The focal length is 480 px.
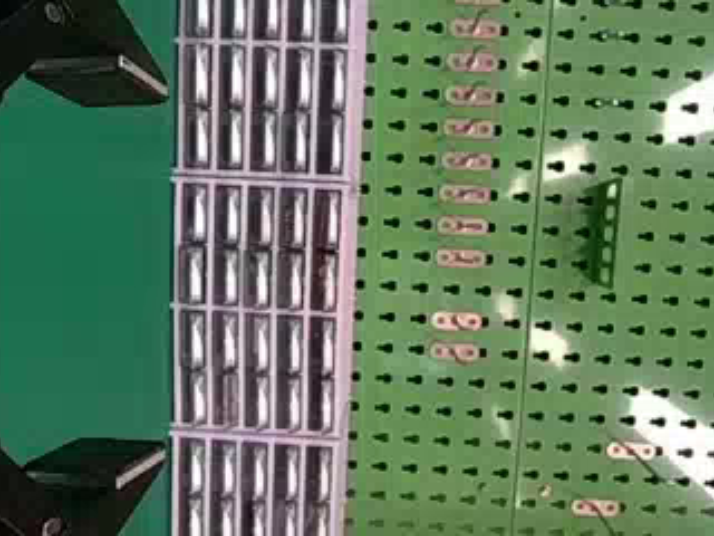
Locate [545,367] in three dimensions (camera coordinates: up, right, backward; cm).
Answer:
(-15.8, 30.1, -74.4)

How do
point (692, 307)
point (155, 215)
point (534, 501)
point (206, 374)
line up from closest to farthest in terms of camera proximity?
point (155, 215) < point (206, 374) < point (692, 307) < point (534, 501)

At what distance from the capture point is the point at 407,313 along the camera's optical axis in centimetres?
76.1

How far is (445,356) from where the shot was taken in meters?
0.759

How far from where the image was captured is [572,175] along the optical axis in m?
0.720

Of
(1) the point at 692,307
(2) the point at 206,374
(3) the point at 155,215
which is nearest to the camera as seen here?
(3) the point at 155,215

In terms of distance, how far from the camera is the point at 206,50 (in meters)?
0.609

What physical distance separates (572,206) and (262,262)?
47.3 cm

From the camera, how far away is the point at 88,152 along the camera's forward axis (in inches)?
18.39

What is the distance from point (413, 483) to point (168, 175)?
0.595 metres

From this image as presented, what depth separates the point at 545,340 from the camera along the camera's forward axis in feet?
2.432

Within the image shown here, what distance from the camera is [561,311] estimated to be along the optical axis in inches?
28.96

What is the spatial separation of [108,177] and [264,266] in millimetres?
198

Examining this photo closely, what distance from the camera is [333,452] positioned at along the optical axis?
628 mm

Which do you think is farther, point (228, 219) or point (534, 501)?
point (534, 501)

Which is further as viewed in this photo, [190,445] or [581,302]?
[581,302]

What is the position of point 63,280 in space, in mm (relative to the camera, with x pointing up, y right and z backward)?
(-11, -258, -444)

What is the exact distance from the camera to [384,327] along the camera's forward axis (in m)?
0.766

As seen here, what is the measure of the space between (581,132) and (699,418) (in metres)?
0.494

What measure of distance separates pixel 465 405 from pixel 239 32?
0.622m

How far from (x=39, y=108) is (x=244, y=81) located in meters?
0.255

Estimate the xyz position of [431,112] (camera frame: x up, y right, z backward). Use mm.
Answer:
(239, 116, -736)

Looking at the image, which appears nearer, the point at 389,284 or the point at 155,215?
the point at 155,215
